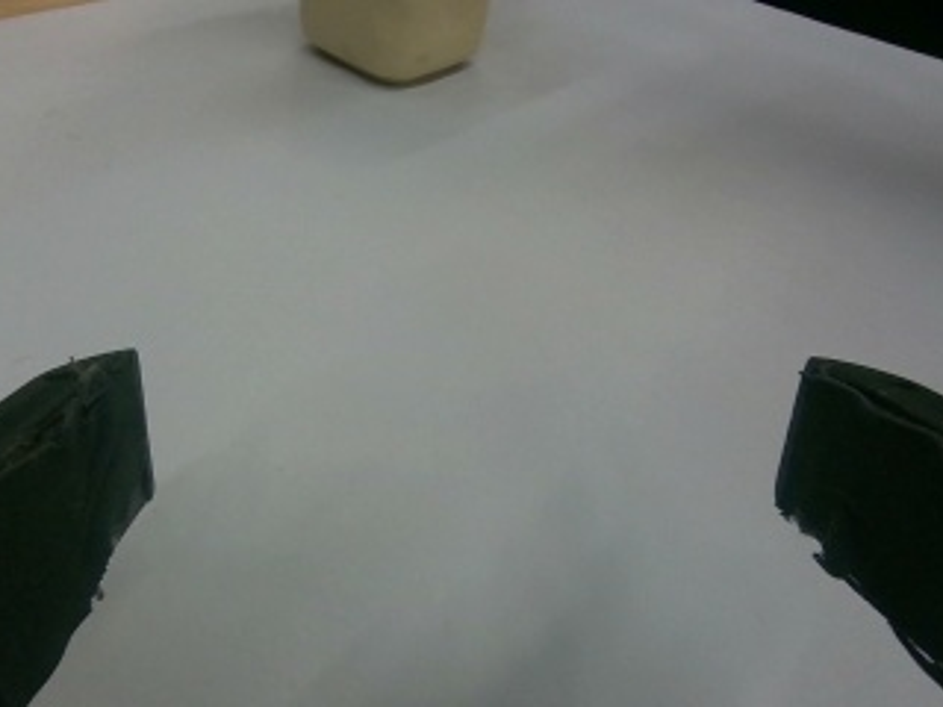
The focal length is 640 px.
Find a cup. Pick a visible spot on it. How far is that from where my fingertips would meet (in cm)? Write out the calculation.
Where the fingertips would meet: at (461, 390), depth ≈ 11.2 cm
Cup: at (396, 36), depth ≈ 30.7 cm
Forward = object depth − fingertip depth = 30.7 − 11.2 = 19.5 cm
Right of the fingertips ≈ -1.3 cm
Down from the fingertips ≈ -16.0 cm
Total distance = √(forward² + right² + down²) = √(19.5² + (-1.3)² + (-16.0)²) = 25.3 cm
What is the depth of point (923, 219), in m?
0.30
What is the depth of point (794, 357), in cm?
21.9
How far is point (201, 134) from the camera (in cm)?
27.5
